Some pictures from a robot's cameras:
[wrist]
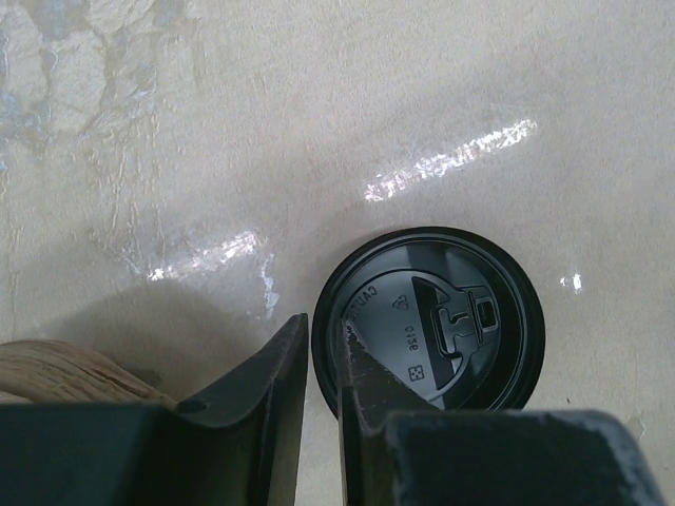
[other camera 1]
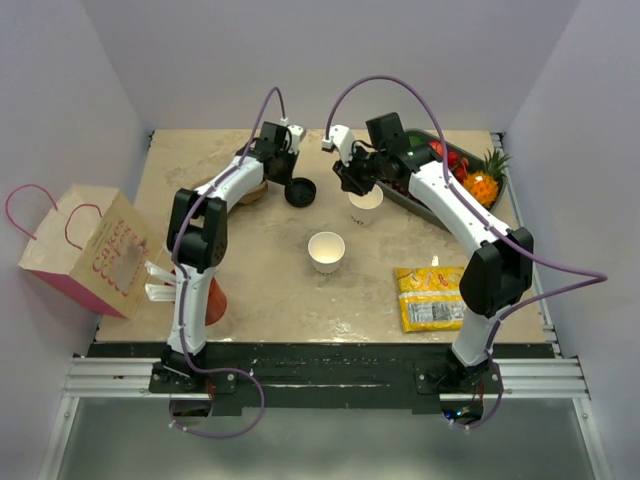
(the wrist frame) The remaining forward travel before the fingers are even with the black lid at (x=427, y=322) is 14 mm.
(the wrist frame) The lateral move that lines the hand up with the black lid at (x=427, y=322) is 43 mm right.
